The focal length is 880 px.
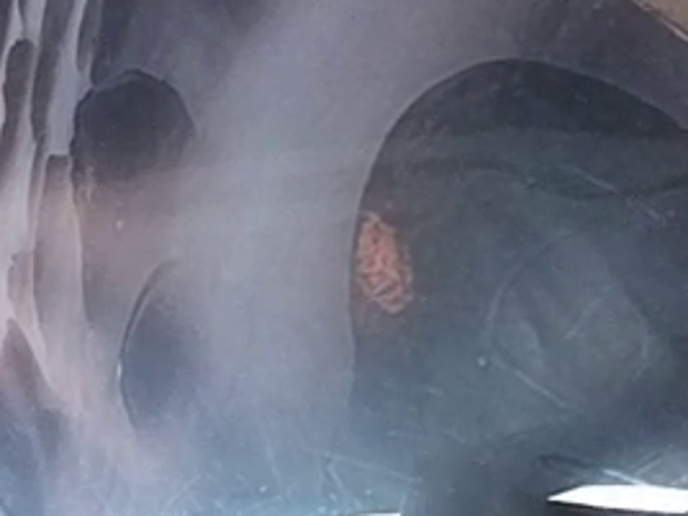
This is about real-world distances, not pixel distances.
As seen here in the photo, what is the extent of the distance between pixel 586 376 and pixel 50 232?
0.13 meters

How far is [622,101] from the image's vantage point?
87 millimetres

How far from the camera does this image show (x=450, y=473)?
0.11 m

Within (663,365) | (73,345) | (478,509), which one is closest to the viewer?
(663,365)

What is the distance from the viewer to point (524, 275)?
99 mm

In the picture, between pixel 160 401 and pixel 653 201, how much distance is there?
0.11m

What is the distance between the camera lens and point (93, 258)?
0.17 meters

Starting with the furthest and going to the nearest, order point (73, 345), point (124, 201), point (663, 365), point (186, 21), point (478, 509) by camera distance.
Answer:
point (73, 345) → point (124, 201) → point (186, 21) → point (478, 509) → point (663, 365)

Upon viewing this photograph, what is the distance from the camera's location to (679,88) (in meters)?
0.08

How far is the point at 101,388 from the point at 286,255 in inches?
2.80

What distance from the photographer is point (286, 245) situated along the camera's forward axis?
12.8 cm

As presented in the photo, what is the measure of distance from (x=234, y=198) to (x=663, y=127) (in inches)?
2.79

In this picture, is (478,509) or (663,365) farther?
(478,509)

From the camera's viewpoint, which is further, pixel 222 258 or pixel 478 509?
pixel 222 258

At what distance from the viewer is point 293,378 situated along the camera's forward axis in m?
0.13

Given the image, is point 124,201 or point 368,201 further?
point 124,201

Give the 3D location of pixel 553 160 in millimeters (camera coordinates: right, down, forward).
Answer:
(23, -11, 94)

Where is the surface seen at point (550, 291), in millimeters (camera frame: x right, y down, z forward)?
(23, 4, 97)

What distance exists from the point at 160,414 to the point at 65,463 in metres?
0.05

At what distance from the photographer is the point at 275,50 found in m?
0.12

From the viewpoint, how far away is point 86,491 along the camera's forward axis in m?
0.20

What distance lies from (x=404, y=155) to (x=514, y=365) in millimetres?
29

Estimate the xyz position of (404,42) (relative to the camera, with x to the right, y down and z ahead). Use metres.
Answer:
(0.007, -0.026, 0.106)
